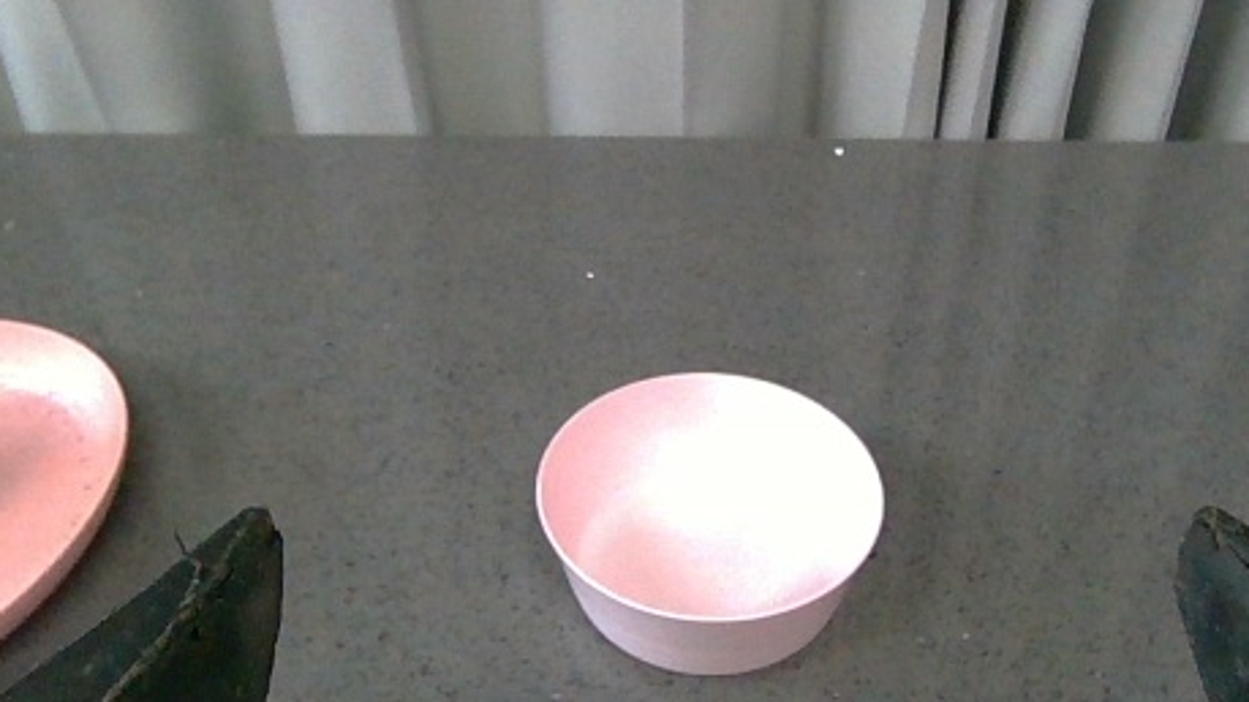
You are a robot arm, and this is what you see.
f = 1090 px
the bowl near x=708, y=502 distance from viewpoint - 43 centimetres
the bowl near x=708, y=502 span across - 12 centimetres
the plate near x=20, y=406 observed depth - 47 centimetres
